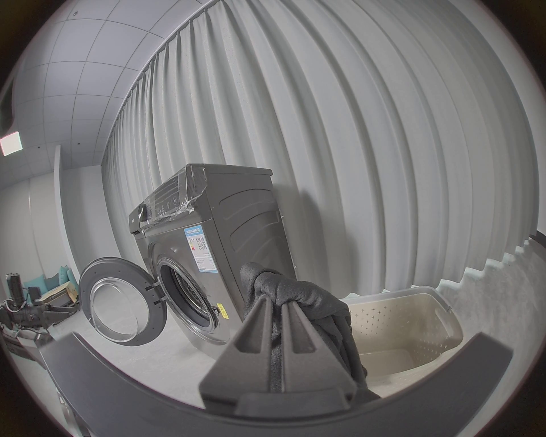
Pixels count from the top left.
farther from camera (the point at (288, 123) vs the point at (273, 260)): The point at (288, 123).
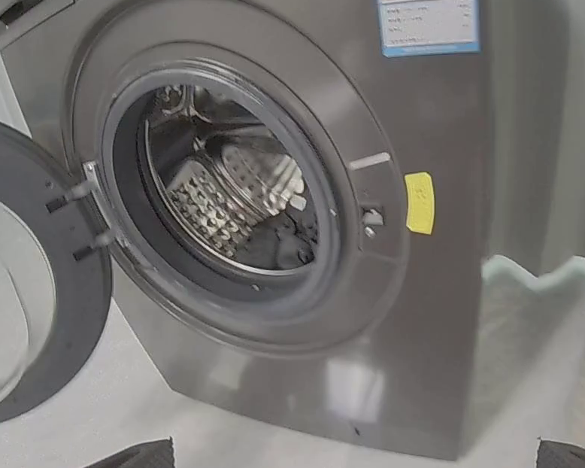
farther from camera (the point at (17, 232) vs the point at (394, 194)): The point at (17, 232).
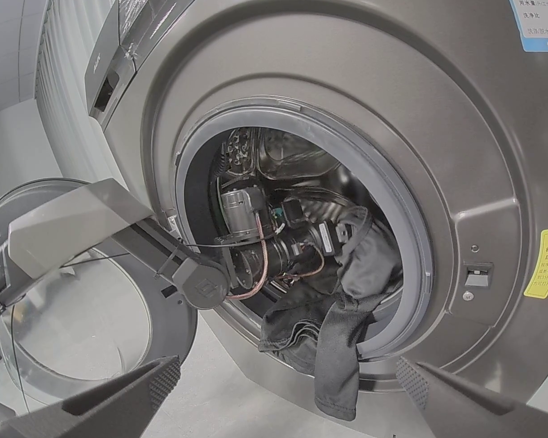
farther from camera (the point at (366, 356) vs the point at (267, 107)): The point at (366, 356).
